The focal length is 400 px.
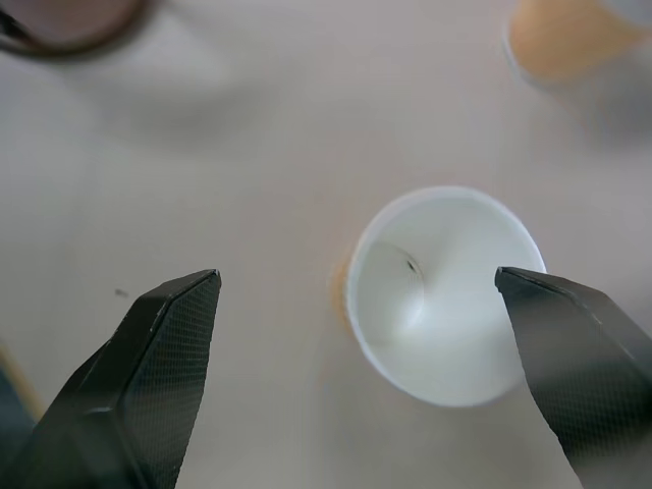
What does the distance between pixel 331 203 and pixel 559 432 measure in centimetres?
15.9

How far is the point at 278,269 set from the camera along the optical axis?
20.9 cm

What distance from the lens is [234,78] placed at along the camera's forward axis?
215mm

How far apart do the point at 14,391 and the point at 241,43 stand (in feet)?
0.672

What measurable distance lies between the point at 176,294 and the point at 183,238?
0.430ft

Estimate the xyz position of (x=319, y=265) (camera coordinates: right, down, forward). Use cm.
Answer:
(-0.1, 1.1, 21.3)

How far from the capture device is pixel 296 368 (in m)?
0.204

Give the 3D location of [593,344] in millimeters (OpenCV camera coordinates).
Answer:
(47, 17, 68)

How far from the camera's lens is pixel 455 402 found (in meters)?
0.129

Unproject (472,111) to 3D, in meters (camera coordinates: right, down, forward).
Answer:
(0.092, -0.081, 0.244)

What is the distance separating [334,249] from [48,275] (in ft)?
0.457

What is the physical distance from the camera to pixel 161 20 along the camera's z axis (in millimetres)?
209

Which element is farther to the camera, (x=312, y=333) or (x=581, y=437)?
(x=312, y=333)

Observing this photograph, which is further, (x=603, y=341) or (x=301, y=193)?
(x=301, y=193)

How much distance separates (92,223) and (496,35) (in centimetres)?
26.1

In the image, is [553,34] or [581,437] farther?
[553,34]

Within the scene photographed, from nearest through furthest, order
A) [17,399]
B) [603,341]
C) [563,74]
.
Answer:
[603,341] < [17,399] < [563,74]

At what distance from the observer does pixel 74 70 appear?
0.197 metres

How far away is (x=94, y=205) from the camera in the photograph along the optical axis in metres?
0.195

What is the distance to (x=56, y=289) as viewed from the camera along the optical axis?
188mm

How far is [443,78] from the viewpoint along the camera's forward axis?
242 mm

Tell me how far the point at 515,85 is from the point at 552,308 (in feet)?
0.723

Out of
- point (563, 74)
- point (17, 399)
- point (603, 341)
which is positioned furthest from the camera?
point (563, 74)
